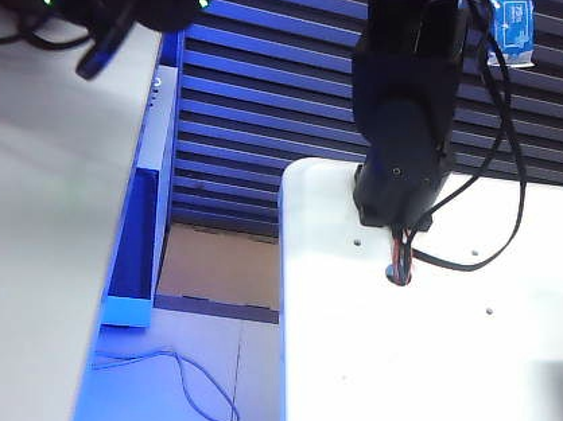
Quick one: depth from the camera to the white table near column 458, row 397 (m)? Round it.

0.38

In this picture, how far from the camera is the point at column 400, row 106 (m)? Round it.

0.34

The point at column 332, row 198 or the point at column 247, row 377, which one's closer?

point at column 332, row 198

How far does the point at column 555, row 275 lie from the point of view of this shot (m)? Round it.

0.46

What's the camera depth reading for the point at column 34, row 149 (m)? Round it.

0.44

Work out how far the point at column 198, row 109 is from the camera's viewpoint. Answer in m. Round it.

1.10

